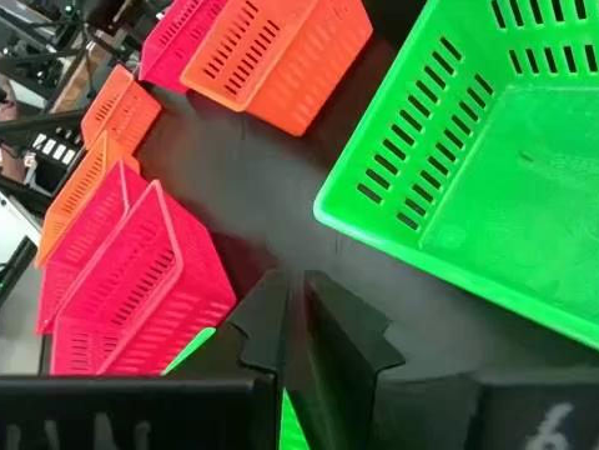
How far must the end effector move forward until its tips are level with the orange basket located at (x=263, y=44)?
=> 32.0 cm more.
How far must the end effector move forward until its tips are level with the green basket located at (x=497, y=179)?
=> 8.4 cm more.
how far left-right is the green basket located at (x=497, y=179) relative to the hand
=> 9.6 cm right, roughly.
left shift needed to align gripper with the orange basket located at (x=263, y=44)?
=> Yes.
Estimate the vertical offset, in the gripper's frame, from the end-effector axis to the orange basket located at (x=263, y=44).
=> Go 7.9 cm up.
